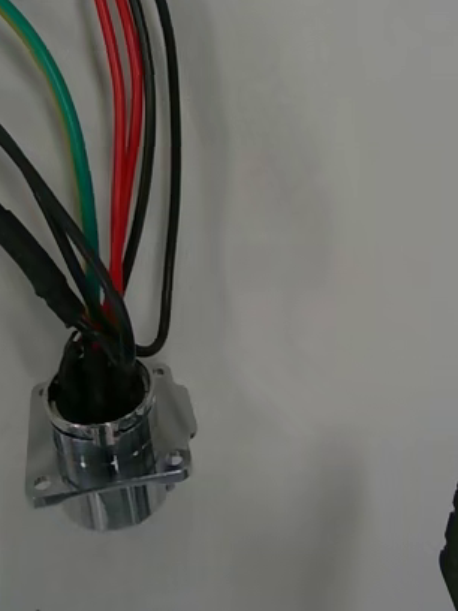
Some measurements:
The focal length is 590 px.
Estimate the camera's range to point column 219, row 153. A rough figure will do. 0.13 m
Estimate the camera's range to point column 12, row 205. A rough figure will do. 0.13 m
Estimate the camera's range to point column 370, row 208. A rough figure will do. 0.14 m
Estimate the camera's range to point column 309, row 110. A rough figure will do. 0.13 m
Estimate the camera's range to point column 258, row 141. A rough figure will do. 0.13 m
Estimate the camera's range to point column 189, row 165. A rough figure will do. 0.13 m
